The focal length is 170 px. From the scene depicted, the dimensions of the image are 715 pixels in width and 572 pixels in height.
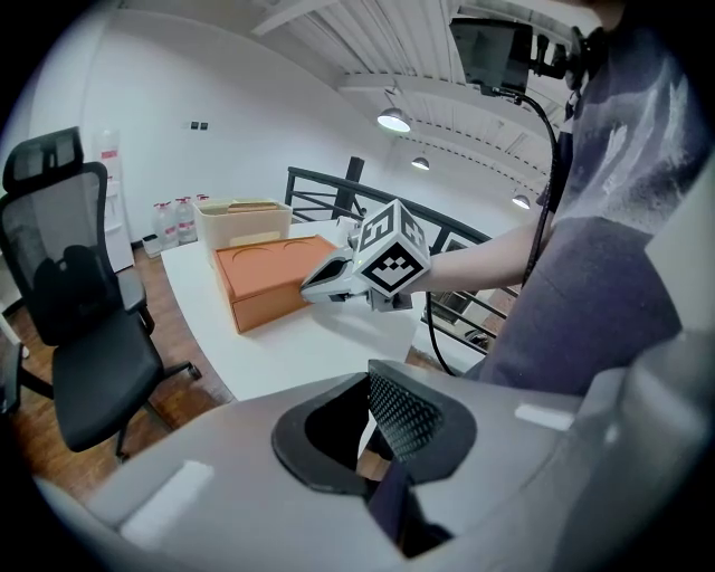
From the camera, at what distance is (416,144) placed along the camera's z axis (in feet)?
11.623

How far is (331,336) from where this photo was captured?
0.279 m

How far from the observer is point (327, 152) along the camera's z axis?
104.57 inches

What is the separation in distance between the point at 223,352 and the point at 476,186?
202.11 inches

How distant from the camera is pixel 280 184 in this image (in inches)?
92.99

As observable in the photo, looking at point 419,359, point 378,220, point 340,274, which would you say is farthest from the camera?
point 419,359

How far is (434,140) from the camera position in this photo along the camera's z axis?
3.268 meters

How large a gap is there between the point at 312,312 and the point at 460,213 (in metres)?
4.665

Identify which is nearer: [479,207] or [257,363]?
[257,363]

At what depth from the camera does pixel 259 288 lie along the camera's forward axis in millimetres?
225

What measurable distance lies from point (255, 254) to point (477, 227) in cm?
483.2

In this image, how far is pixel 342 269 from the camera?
239 millimetres

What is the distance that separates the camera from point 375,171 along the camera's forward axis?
3.871 meters

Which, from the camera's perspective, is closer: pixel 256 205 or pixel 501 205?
pixel 256 205

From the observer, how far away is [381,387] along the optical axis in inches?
3.51

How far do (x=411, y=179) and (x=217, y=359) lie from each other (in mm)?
4849

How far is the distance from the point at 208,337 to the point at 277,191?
2933 millimetres

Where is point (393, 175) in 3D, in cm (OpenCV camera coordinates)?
(86.6, -285.5, 394.2)

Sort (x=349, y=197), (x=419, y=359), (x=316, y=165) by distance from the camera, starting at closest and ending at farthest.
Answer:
1. (x=419, y=359)
2. (x=349, y=197)
3. (x=316, y=165)

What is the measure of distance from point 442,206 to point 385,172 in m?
1.733

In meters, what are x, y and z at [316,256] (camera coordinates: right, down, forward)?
(-0.095, -0.061, 0.354)

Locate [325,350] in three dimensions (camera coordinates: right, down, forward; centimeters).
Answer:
(-5.6, 10.5, 25.4)

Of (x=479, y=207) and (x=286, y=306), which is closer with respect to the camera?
(x=286, y=306)
